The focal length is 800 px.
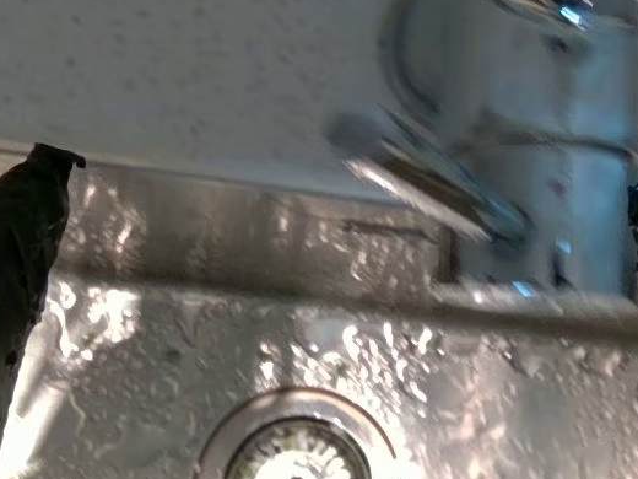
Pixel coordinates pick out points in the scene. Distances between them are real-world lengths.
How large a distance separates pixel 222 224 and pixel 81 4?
93 mm

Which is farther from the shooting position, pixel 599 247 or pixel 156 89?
pixel 156 89

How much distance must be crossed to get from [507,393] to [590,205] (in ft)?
1.01

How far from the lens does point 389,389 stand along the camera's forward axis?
0.44 meters

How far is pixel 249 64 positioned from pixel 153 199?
0.190ft

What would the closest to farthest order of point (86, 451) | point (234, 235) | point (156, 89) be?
point (156, 89) → point (234, 235) → point (86, 451)

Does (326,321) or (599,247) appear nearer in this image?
(599,247)

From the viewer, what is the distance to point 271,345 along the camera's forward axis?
43.1cm

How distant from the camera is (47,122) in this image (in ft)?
0.75

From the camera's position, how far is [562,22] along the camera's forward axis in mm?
163

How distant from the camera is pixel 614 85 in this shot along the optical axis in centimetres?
16.5

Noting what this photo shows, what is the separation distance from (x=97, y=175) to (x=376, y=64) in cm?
9.3

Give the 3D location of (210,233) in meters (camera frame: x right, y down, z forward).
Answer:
(-0.042, -0.002, 0.310)

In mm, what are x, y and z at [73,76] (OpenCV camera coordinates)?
(-72, -48, 231)

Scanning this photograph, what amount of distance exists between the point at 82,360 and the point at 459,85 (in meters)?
0.30

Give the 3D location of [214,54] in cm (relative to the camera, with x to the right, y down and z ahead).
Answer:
(-3.2, -5.5, 23.9)

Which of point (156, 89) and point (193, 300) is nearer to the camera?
point (156, 89)

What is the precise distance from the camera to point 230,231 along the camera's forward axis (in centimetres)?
30.2

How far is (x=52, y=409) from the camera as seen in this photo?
410 mm

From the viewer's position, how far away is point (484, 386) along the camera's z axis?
0.45 m

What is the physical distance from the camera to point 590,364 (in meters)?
0.46

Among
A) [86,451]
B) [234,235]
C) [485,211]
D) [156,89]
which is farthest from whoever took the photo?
[86,451]

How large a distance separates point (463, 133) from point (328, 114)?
0.07m
